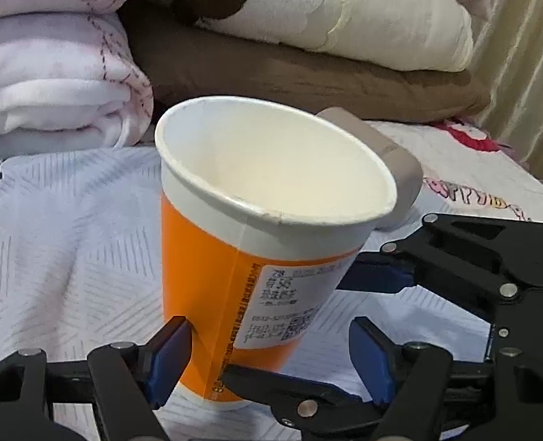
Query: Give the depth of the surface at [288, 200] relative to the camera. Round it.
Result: roughly 17 centimetres
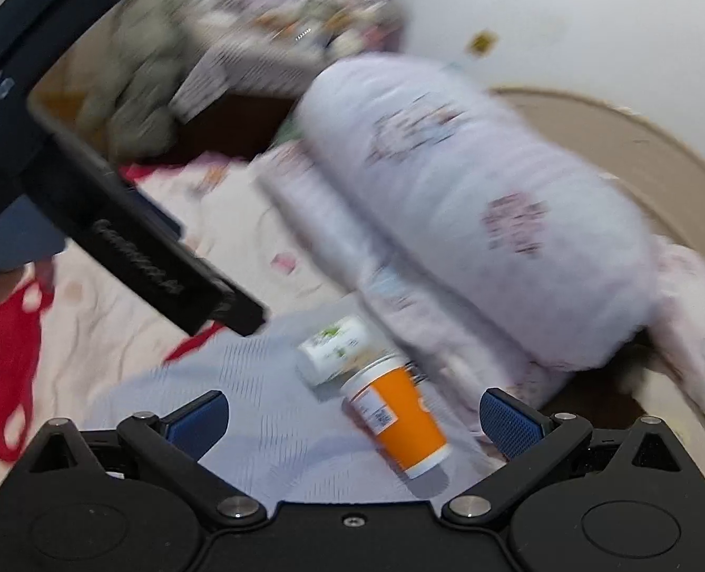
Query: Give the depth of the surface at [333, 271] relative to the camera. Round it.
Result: roughly 65 centimetres
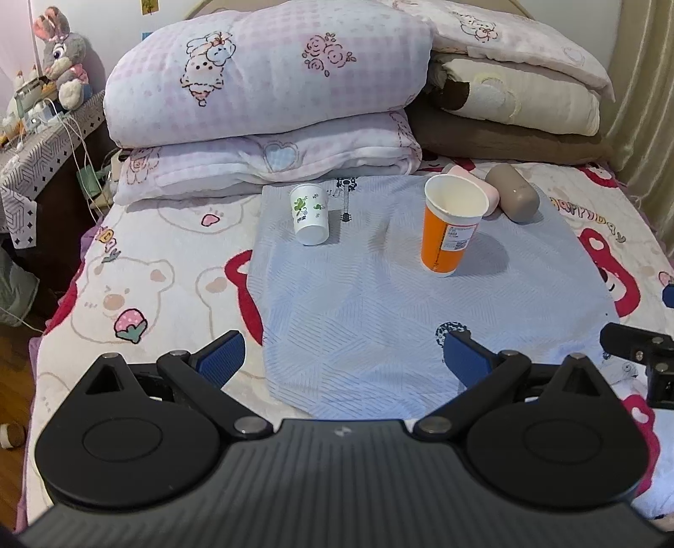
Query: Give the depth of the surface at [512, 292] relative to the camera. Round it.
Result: roughly 43 centimetres
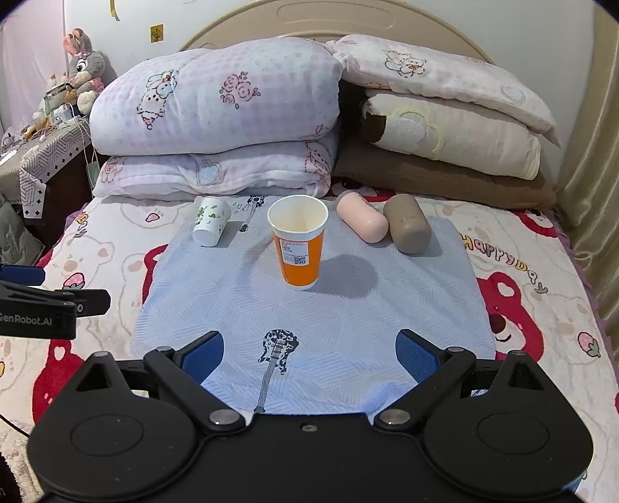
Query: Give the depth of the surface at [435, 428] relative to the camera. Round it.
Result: roughly 5 centimetres
